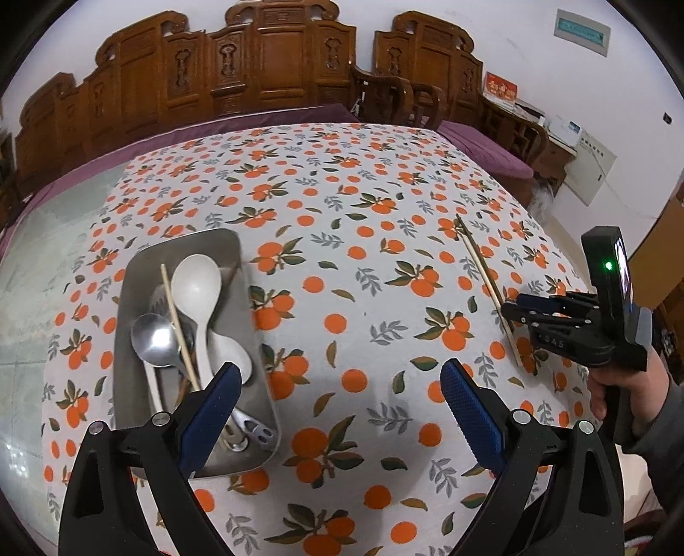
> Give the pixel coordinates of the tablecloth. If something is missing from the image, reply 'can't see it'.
(342, 240)
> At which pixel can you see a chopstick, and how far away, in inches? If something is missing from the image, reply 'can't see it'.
(178, 329), 8in
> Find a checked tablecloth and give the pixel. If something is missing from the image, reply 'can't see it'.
can't see it
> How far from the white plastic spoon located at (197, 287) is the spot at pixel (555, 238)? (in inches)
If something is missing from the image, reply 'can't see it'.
about 79in
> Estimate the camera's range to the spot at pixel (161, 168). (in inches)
about 16in
